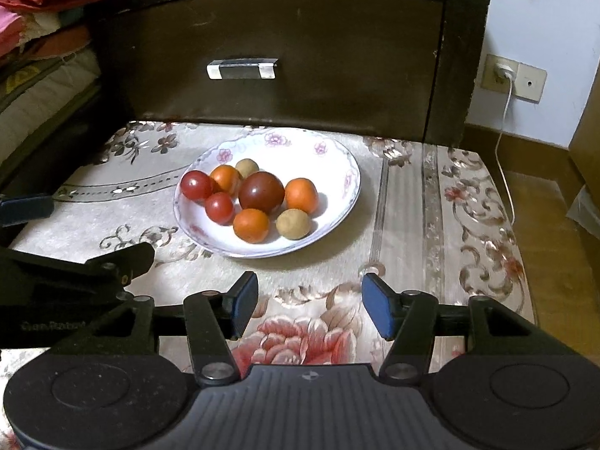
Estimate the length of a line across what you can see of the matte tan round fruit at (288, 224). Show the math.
Physical size: about 2.9 cm
Edges: (275, 224), (310, 224)
Size in pixels = 310 - 275 = 35 px
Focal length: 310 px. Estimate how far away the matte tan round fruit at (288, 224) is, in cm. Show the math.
Depth = focal length * physical size / size in pixels = 310 * 2.9 / 35 = 25.7 cm
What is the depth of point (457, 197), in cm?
30.1
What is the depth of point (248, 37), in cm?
32.2
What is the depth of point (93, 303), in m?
0.097
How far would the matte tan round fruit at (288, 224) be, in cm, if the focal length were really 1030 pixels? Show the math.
Depth = focal length * physical size / size in pixels = 1030 * 2.9 / 35 = 85.3 cm
